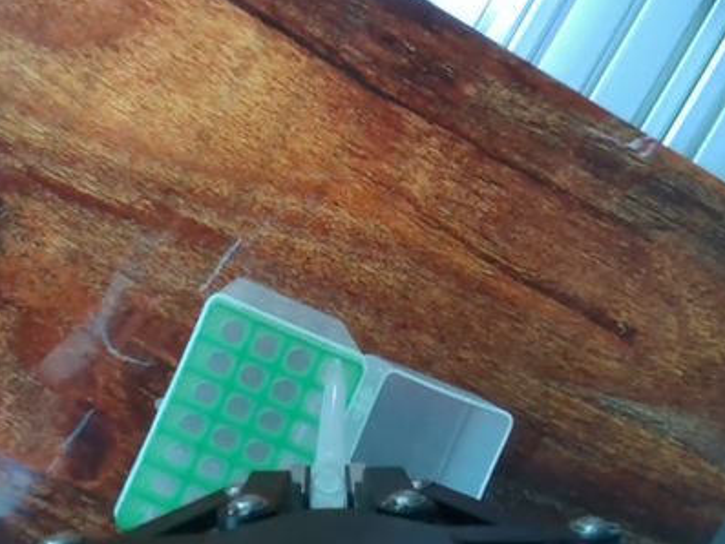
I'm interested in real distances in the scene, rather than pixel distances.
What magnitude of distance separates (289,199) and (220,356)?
6.20 inches

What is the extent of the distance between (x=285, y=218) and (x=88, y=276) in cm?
13.2

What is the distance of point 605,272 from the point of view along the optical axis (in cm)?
55.2

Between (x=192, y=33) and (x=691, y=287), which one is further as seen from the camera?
(x=691, y=287)

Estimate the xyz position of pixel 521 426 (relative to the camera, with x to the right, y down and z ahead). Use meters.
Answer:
(0.106, 0.103, 0.559)

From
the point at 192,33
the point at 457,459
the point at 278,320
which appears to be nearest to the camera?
the point at 278,320

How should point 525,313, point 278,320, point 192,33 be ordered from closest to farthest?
point 278,320 < point 192,33 < point 525,313

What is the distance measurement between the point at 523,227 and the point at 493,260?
2.9cm

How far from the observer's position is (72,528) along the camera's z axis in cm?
54.3

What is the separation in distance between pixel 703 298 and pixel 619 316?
0.06m

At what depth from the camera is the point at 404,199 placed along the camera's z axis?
1.765 ft

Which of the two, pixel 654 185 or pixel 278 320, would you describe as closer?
pixel 278 320

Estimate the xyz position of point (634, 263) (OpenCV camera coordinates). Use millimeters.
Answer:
(180, -6, 553)

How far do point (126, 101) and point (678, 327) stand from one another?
39.1 centimetres

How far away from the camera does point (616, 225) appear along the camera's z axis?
550mm

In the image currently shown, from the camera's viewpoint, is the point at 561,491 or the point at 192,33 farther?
the point at 561,491

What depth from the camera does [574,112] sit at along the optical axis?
0.54 m

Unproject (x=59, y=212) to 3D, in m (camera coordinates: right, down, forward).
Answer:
(-0.194, -0.038, 0.523)

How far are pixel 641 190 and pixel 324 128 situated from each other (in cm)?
21.3

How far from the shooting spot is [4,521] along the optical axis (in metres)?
0.54

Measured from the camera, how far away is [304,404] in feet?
1.34

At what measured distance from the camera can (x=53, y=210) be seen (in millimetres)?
522

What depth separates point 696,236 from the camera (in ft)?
1.82
